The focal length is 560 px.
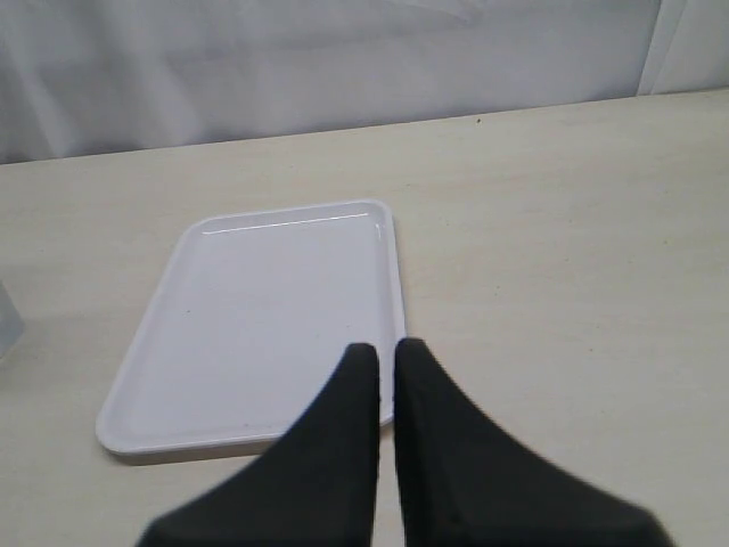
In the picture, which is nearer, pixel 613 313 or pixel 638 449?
pixel 638 449

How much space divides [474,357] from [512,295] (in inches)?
2.64

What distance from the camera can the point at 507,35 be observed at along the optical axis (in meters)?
0.64

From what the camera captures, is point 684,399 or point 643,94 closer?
point 684,399

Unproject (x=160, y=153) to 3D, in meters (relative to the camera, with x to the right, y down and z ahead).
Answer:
(-0.260, -0.125, 0.723)

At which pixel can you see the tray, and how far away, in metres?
(262,308), 0.420 metres

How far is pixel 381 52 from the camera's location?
2.171 ft

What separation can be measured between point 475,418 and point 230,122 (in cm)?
69.8

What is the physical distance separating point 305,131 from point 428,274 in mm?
369

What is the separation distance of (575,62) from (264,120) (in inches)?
15.03

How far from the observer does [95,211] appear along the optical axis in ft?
1.97

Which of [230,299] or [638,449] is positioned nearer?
[638,449]

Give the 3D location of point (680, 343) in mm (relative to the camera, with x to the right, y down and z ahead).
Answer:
(191, 56, 341)

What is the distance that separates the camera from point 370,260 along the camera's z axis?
17.95 inches

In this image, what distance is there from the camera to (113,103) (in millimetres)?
724

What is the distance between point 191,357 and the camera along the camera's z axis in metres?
0.39

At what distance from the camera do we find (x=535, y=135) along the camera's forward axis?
0.62 meters

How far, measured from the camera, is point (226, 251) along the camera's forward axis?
1.620 feet
